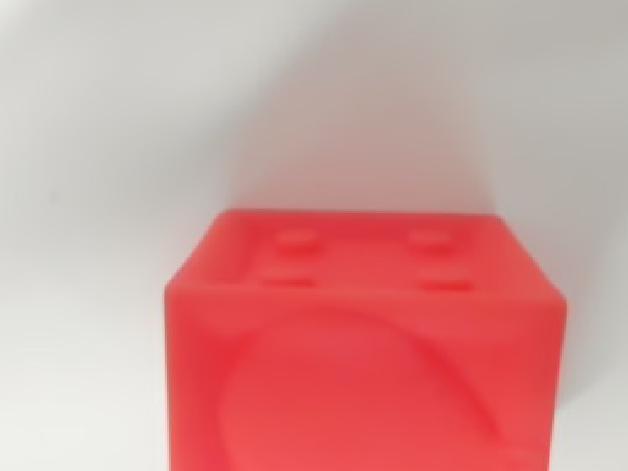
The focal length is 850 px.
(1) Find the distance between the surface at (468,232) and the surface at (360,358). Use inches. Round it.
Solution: Around 2 inches.
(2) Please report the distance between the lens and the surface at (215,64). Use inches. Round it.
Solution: Around 6 inches.
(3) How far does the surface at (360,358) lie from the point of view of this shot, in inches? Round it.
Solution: Around 5 inches.
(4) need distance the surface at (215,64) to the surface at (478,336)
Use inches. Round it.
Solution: Around 3 inches.
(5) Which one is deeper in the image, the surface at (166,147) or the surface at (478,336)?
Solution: The surface at (166,147).
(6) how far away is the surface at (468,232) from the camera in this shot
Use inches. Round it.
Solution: Around 6 inches.
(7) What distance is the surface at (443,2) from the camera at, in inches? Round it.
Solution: Around 6 inches.
